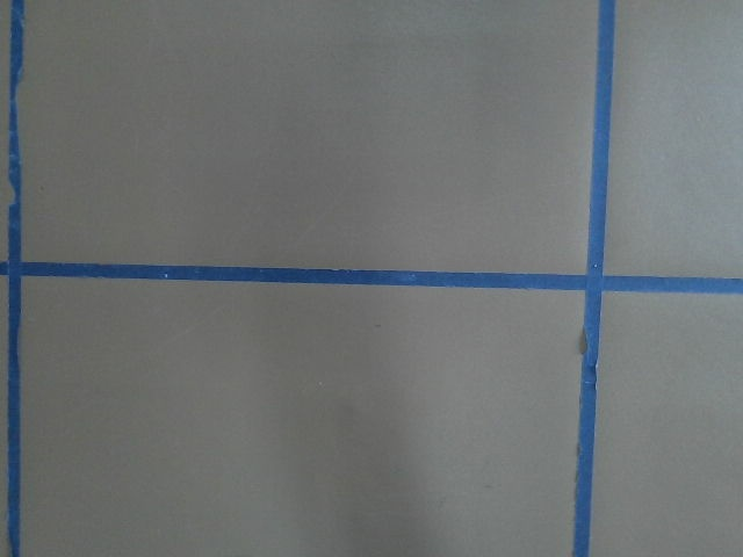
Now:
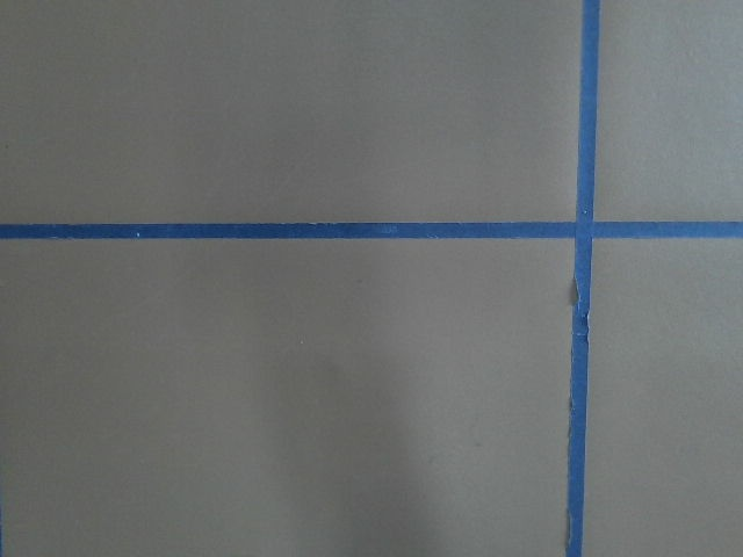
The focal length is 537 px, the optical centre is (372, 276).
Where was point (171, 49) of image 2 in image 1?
[204, 101]
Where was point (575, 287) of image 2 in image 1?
[584, 337]
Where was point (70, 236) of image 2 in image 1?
[100, 275]
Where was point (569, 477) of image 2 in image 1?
[576, 520]
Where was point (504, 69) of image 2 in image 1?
[520, 129]
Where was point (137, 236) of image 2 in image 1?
[165, 277]
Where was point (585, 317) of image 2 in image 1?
[594, 366]
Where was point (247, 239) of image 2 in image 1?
[271, 283]
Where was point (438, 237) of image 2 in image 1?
[454, 286]
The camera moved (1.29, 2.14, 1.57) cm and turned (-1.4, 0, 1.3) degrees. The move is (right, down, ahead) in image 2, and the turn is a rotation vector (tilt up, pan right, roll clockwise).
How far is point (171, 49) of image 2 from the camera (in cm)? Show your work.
Same point in image 1: (204, 101)
Lens distortion: small
Without the rotation = (204, 101) rotated by (1.4, 0, -1.3) degrees = (199, 90)
Parallax in y = 90 - 49 = 41 px
Pixels from centre = 90 - 276 = -186 px
Depth = (focal length · move down - pixels from centre · move ahead) / parallax = (537 · 2.14 - (-186) · 1.57) / 41 = (1149.18 - (-292.02)) / 41 = 1441.2 / 41 = 35.2 cm
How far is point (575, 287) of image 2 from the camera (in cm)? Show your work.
Same point in image 1: (584, 337)
Lens distortion: small
Without the rotation = (584, 337) rotated by (1.4, 0, -1.3) degrees = (585, 319)
Parallax in y = 319 - 287 = 32 px
Pixels from centre = 319 - 276 = 43 px
Depth = (focal length · move down - pixels from centre · move ahead) / parallax = (537 · 2.14 - 43 · 1.57) / 32 = (1149.18 - 67.51) / 32 = 1081.67 / 32 = 33.8 cm
